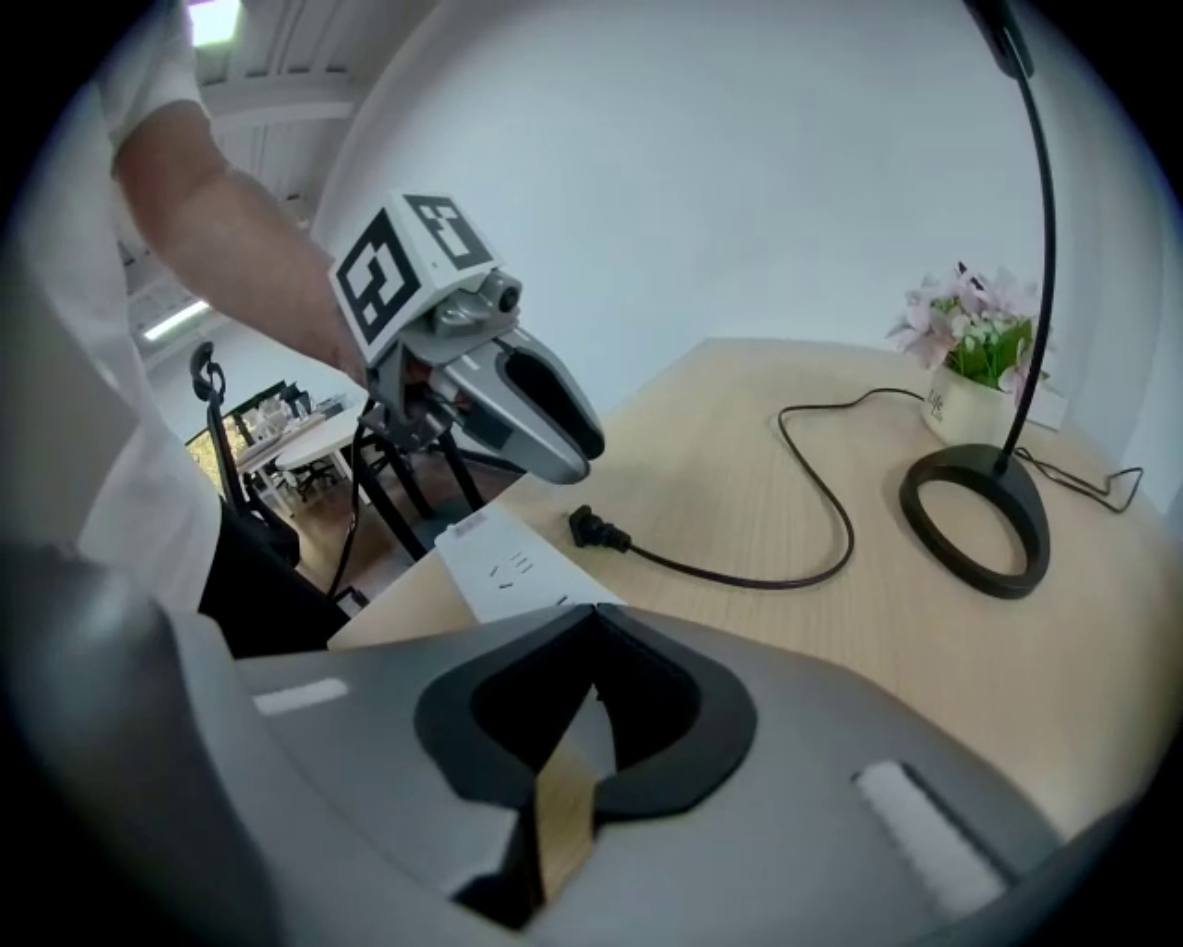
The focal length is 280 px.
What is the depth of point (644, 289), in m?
0.766
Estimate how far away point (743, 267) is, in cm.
58.3
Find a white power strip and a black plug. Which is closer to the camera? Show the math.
White power strip: at (511, 561), depth ≈ 15.0 cm
Black plug: at (588, 531), depth ≈ 18.7 cm
Comparison: 15.0 < 18.7
Closer: white power strip
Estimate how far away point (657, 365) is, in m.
0.895
